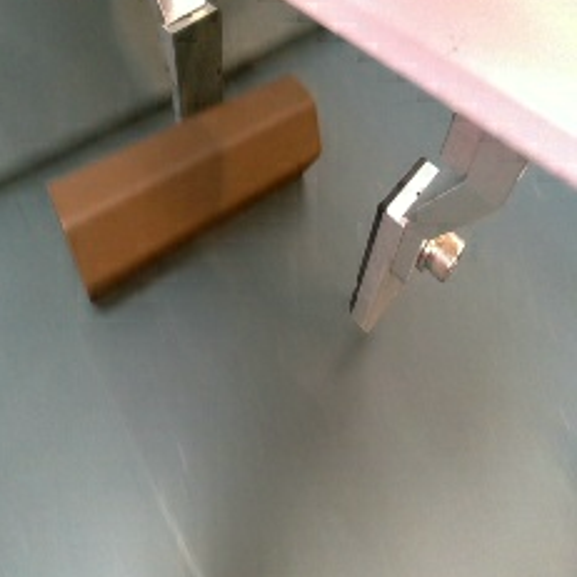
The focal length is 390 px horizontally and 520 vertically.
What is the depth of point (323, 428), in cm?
12.3
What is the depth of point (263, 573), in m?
0.10
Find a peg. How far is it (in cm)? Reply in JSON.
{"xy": [183, 183], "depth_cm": 13.7}
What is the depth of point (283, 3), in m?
0.21
